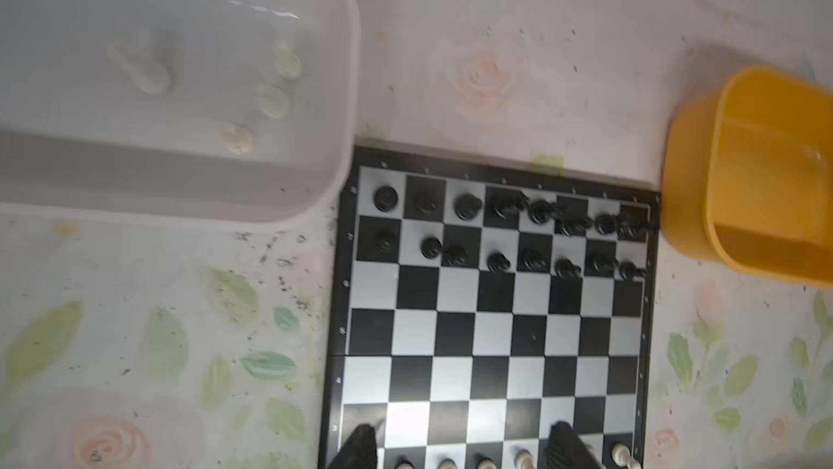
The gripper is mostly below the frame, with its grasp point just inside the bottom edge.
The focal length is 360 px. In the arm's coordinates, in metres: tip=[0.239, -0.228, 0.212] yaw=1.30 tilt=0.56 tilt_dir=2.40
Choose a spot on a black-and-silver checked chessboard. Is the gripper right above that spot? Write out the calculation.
Black-and-silver checked chessboard: pixel (472, 355)
Going straight down, the gripper lands at: (393, 320)
Offset right in the picture ~ 0.061 m
Offset up in the picture ~ -0.030 m
Picture right, in the arm's axes = (cos(yaw), sin(yaw)) = (cos(1.30), sin(1.30)) = (0.267, 0.964)
Picture up, in the arm's axes = (-sin(yaw), cos(yaw)) = (-0.964, 0.267)
Move = offset right * picture right + offset up * picture up = 0.061 * (0.267, 0.964) + (-0.030) * (-0.964, 0.267) = (0.045, 0.051) m
Goal = tip + move = (0.239, -0.228) + (0.045, 0.051) = (0.284, -0.177) m
Distance to move = sqrt(0.045**2 + 0.051**2) = 0.068 m
Lined up (within 0.02 m)? 0.068 >= 0.02, so no
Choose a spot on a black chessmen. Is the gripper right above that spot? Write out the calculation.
Black chessmen: pixel (385, 198)
Going straight down, the gripper lands at: (393, 320)
Offset right in the picture ~ -0.006 m
Offset up in the picture ~ 0.084 m
Picture right, in the arm's axes = (cos(yaw), sin(yaw)) = (cos(1.30), sin(1.30)) = (0.267, 0.964)
Picture up, in the arm's axes = (-sin(yaw), cos(yaw)) = (-0.964, 0.267)
Move = offset right * picture right + offset up * picture up = -0.006 * (0.267, 0.964) + 0.084 * (-0.964, 0.267) = (-0.083, 0.017) m
Goal = tip + move = (0.239, -0.228) + (-0.083, 0.017) = (0.156, -0.211) m
Distance to move = sqrt((-0.083)**2 + 0.017**2) = 0.085 m
Lined up (within 0.02 m)? 0.085 >= 0.02, so no
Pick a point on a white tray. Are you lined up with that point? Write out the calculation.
White tray: pixel (75, 146)
Going straight down, the gripper lands at: (393, 320)
Offset right in the picture ~ -0.198 m
Offset up in the picture ~ 0.112 m
Picture right, in the arm's axes = (cos(yaw), sin(yaw)) = (cos(1.30), sin(1.30)) = (0.267, 0.964)
Picture up, in the arm's axes = (-sin(yaw), cos(yaw)) = (-0.964, 0.267)
Move = offset right * picture right + offset up * picture up = -0.198 * (0.267, 0.964) + 0.112 * (-0.964, 0.267) = (-0.161, -0.161) m
Goal = tip + move = (0.239, -0.228) + (-0.161, -0.161) = (0.078, -0.389) m
Distance to move = sqrt((-0.161)**2 + (-0.161)**2) = 0.228 m
Lined up (within 0.02 m)? 0.228 >= 0.02, so no
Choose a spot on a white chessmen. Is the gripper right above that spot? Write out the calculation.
White chessmen: pixel (623, 457)
Going straight down, the gripper lands at: (393, 320)
Offset right in the picture ~ 0.197 m
Offset up in the picture ~ -0.122 m
Picture right, in the arm's axes = (cos(yaw), sin(yaw)) = (cos(1.30), sin(1.30)) = (0.267, 0.964)
Picture up, in the arm's axes = (-sin(yaw), cos(yaw)) = (-0.964, 0.267)
Move = offset right * picture right + offset up * picture up = 0.197 * (0.267, 0.964) + (-0.122) * (-0.964, 0.267) = (0.170, 0.157) m
Goal = tip + move = (0.239, -0.228) + (0.170, 0.157) = (0.409, -0.071) m
Distance to move = sqrt(0.170**2 + 0.157**2) = 0.231 m
Lined up (within 0.02 m)? 0.231 >= 0.02, so no
